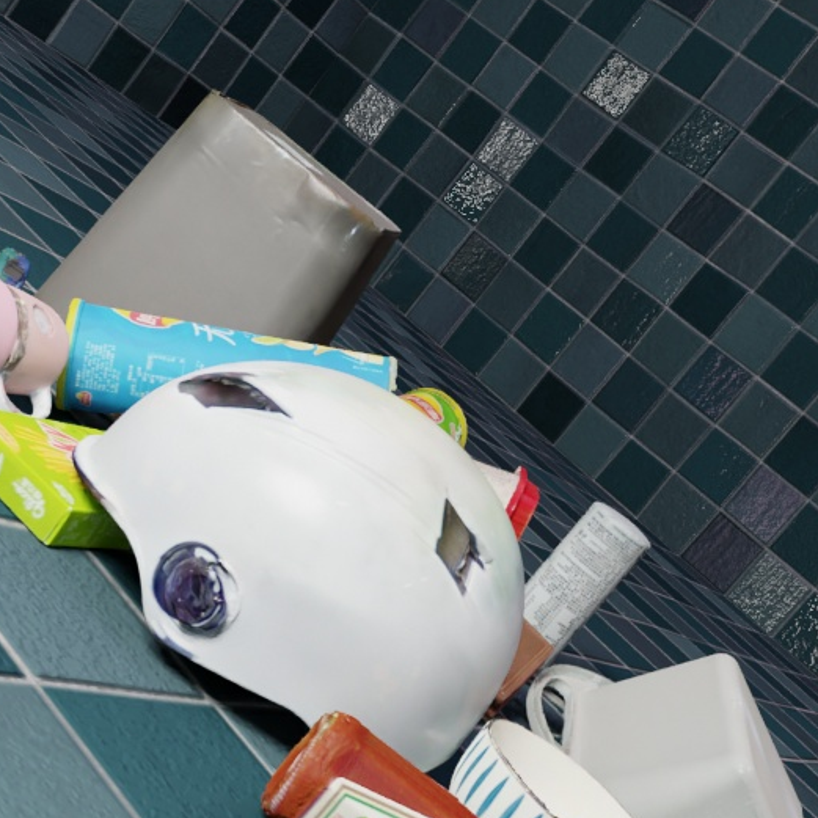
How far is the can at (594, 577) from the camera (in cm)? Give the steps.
Edges: (629, 519), (536, 632)
True size across the view ≈ 11.9 cm
Apparent size = √((629 - 536)² + (632 - 519)²) = 146 px
Focal length ≈ 1440 px
Depth = focal length × true size / apparent size = 1440 × 11.9 / 146 = 117.4 cm
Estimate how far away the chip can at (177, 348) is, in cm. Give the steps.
Edges: (67, 326), (396, 389)
True size across the view ≈ 21.6 cm
Apparent size = √((396 - 67)² + (389 - 326)²) = 335 px
Depth = focal length × true size / apparent size = 1440 × 21.6 / 335 = 92.8 cm
